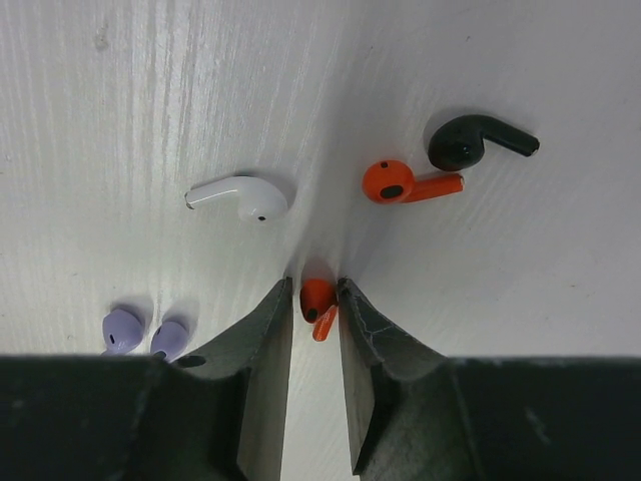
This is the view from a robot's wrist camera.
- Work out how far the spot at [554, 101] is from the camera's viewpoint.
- Maybe 11.3cm.
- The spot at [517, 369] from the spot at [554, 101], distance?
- About 10.7cm, straight-line.
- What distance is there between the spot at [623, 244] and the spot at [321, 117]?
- approx 11.7cm
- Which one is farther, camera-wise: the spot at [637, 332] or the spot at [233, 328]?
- The spot at [637, 332], I'd say.
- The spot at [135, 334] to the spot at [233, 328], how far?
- approx 8.0cm
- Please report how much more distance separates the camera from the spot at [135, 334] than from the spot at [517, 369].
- 12.1cm, approximately.
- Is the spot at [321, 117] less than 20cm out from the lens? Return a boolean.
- true
